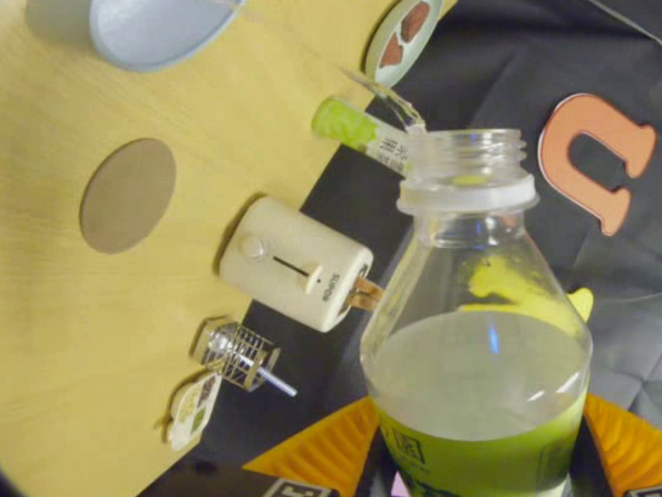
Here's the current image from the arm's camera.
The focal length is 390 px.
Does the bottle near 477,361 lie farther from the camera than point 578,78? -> no
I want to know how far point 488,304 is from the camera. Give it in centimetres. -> approx. 9.0 centimetres
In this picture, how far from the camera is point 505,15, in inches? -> approx. 27.8 inches
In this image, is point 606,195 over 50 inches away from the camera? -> no
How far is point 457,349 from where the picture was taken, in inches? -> approx. 3.5 inches
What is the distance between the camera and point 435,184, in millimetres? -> approx. 94 millimetres
